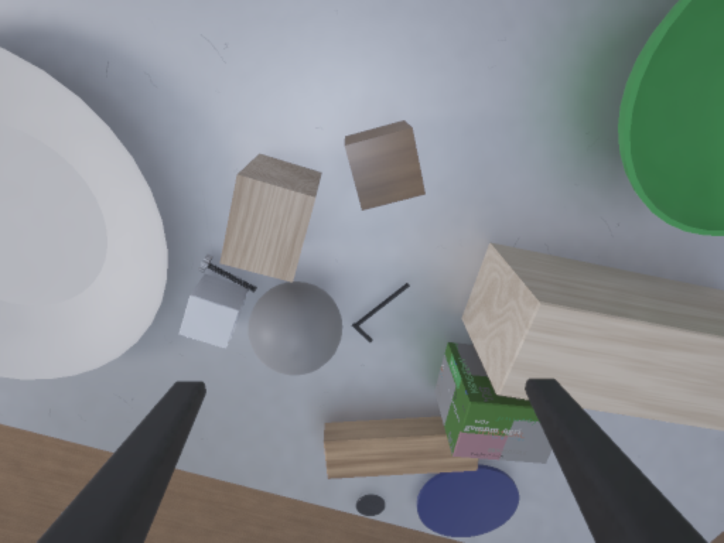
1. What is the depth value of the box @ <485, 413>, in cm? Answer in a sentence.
It's about 25.2 cm away.
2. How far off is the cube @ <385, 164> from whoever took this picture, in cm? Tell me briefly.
Around 21.6 cm.
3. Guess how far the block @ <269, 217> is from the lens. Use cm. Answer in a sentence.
Its depth is about 20.4 cm.
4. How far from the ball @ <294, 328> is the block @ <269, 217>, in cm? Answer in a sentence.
The distance is about 6.5 cm.
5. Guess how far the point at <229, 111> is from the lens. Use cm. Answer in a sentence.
It's about 23.5 cm away.
